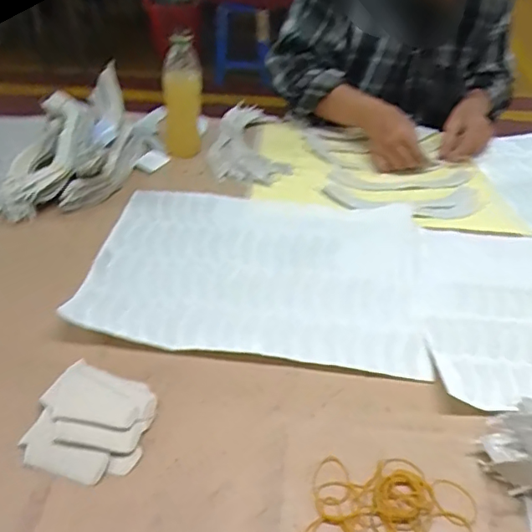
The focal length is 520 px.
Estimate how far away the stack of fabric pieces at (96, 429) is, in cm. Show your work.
Opposite edges: (40, 413), (142, 453)
Physical size: about 11.2 cm
Size in the image = sqrt((142 - 40)^2 + (453 - 413)^2) = 110 px
Distance = focal length * physical size / size in the image = 520 * 11.2 / 110 = 52.9 cm
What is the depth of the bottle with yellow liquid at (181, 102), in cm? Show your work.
Opposite edges: (182, 29), (181, 158)
Physical size: about 20.6 cm
Size in the image = sqrt((182 - 181)^2 + (158 - 29)^2) = 129 px
Distance = focal length * physical size / size in the image = 520 * 20.6 / 129 = 83.0 cm
